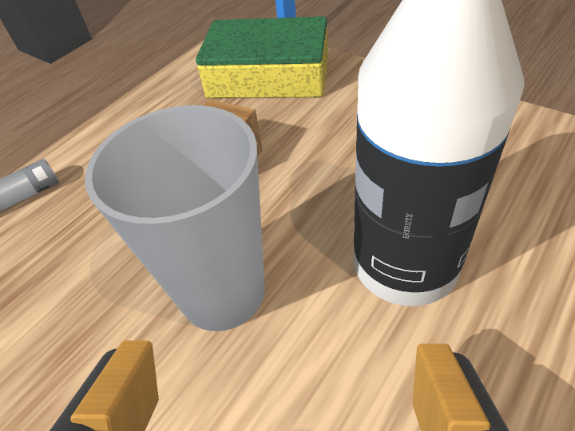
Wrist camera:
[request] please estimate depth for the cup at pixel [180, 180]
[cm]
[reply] The cup at pixel [180, 180] sits about 24.8 centimeters away.
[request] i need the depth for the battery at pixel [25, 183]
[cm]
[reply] Its depth is about 34.0 centimeters.
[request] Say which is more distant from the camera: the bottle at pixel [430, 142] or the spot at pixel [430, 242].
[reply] The more distant is the spot at pixel [430, 242].
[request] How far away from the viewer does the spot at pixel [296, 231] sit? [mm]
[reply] That's 307 millimeters.
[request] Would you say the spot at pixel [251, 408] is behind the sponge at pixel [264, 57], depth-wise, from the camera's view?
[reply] no
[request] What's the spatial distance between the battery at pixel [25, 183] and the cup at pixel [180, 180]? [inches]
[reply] Roughly 6.4 inches in a straight line.
